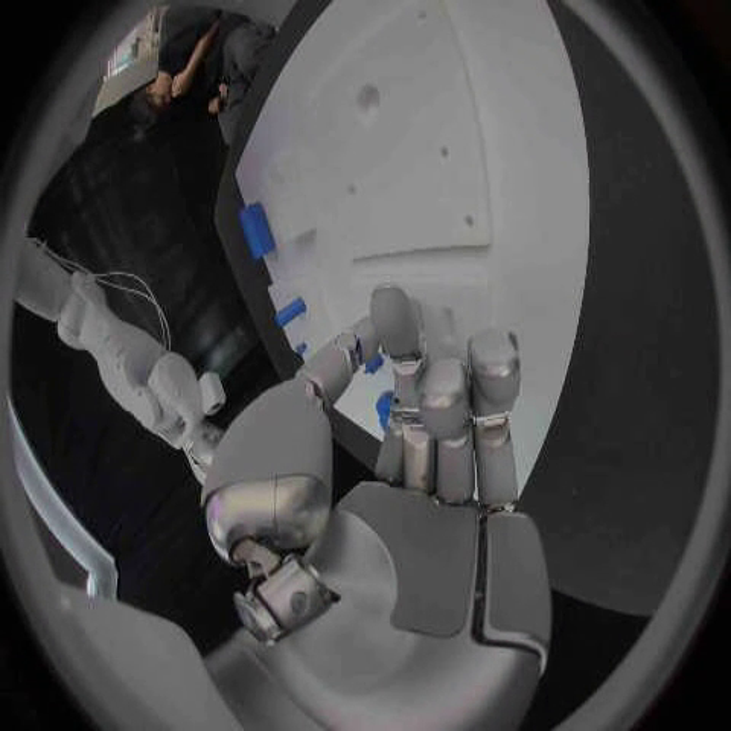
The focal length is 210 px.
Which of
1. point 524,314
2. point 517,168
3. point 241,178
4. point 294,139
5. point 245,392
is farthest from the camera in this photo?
point 245,392

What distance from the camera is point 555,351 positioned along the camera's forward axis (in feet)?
0.32

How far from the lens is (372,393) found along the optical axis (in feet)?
0.85

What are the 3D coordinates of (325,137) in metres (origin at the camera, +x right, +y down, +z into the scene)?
(-0.033, -0.140, 0.122)

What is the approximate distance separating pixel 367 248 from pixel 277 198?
0.366ft

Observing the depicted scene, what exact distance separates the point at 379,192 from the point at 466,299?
7.7cm

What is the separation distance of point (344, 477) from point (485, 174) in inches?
38.09

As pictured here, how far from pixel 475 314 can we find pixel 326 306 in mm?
163

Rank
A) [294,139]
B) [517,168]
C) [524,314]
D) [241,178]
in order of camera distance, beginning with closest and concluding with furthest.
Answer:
[517,168]
[524,314]
[294,139]
[241,178]

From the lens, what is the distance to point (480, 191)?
0.267 feet

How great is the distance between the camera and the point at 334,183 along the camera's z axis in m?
0.14

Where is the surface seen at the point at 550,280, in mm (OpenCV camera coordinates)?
(99, -37, 84)

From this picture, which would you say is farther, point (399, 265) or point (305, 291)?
point (305, 291)

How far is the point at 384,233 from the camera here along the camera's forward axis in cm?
13.2

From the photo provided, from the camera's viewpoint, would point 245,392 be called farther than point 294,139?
Yes

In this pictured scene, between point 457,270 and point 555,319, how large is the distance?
6.4cm

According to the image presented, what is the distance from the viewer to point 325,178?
0.466 ft

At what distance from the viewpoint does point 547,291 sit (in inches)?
3.45

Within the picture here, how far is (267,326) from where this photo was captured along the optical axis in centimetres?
47.9

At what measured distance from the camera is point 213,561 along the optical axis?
656 mm

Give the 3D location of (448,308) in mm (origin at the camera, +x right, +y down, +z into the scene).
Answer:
(51, -29, 125)

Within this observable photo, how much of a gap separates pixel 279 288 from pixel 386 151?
0.741 ft

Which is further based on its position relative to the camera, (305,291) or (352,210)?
(305,291)
